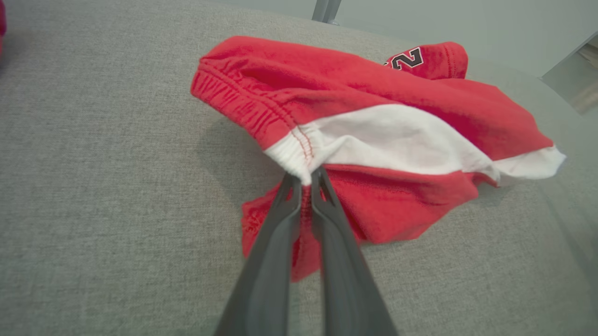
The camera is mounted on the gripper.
The nearer to the camera, of the point at (x=495, y=146) and the point at (x=223, y=63), is the point at (x=223, y=63).
Of the two, the point at (x=526, y=132) and the point at (x=393, y=115), the farther is the point at (x=526, y=132).
Seen from the camera, the point at (x=463, y=68) lies further off than the point at (x=86, y=33) by about 31 millimeters.
Going straight from the point at (x=223, y=63) to the point at (x=463, y=68) covers 227 millimeters.
The depth of the point at (x=117, y=215) is 118 millimeters.
distance from the point at (x=526, y=132) to the point at (x=393, y=115) is roughly 125 millimeters
